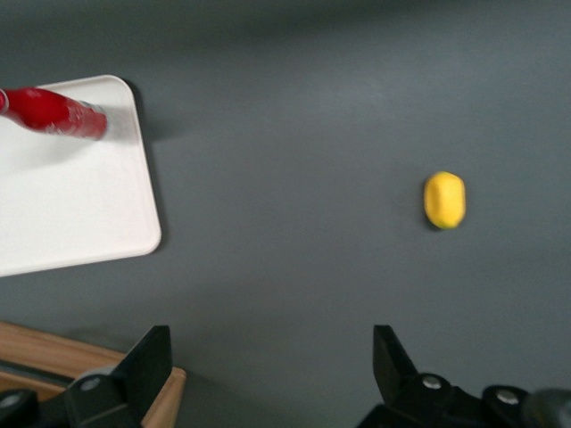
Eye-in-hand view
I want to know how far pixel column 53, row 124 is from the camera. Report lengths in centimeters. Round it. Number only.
40
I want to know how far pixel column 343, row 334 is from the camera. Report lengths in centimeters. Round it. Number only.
55
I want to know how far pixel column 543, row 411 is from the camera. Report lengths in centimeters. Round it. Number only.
8
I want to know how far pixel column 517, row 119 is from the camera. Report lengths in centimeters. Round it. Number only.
51
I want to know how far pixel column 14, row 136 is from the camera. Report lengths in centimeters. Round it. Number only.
51
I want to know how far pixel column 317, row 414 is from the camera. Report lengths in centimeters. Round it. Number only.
56
